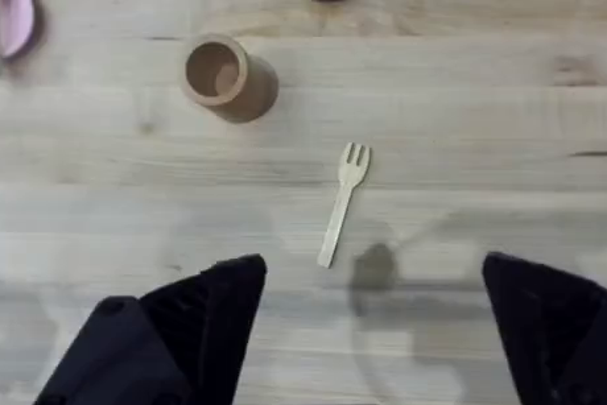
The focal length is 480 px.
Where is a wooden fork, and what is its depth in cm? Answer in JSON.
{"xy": [342, 205], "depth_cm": 42.3}
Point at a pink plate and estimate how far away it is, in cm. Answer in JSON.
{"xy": [19, 21], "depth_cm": 45.1}
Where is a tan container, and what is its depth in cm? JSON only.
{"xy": [224, 75], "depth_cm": 41.9}
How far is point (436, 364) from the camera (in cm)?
41.5
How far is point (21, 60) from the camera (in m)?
0.457
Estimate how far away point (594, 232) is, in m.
0.407
